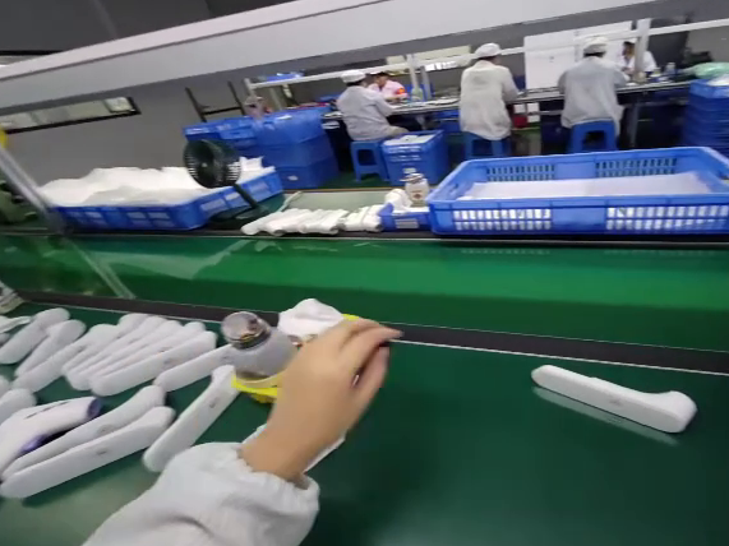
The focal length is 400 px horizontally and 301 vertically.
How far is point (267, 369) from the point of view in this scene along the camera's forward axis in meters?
0.393

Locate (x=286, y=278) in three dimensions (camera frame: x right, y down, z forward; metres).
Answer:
(-0.127, 0.008, 0.717)

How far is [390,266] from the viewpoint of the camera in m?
0.635

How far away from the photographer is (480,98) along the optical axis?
116.4cm

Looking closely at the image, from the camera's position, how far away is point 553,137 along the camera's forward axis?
51.21 inches

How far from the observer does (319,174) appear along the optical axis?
4.559 feet

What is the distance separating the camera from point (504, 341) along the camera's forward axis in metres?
0.488

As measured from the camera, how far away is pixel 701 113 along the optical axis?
2.663 ft

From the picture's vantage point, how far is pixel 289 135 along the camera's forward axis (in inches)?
51.54

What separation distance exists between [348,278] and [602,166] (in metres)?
0.490

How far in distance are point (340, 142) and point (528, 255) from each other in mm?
1086

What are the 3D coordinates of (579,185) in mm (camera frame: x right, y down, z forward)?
(372, -199, 622)

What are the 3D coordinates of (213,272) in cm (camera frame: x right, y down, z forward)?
(-25.8, -0.6, 77.2)

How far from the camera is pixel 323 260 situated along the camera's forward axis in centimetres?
67.8

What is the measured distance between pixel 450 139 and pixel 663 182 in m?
0.891
